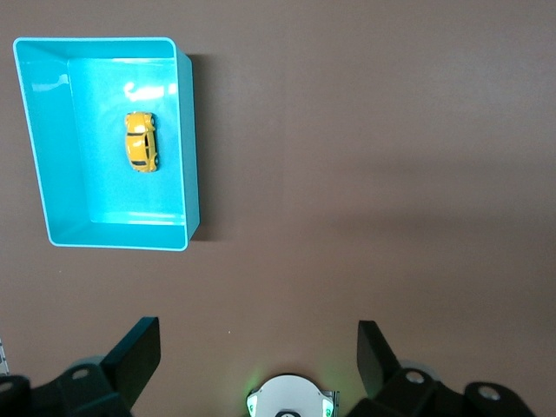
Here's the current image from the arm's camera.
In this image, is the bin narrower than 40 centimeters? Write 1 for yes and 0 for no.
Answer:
1
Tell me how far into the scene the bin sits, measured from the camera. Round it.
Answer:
About 57 centimeters
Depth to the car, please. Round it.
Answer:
About 58 centimeters
